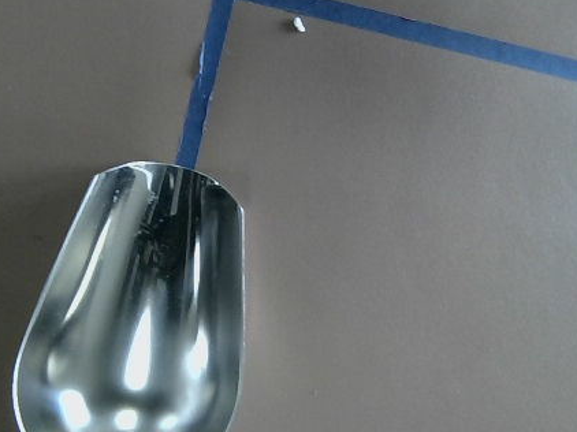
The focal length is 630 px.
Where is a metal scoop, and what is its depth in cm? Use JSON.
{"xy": [126, 379], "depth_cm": 29.0}
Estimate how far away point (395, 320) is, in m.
0.32
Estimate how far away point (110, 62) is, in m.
0.30
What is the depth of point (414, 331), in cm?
32.2
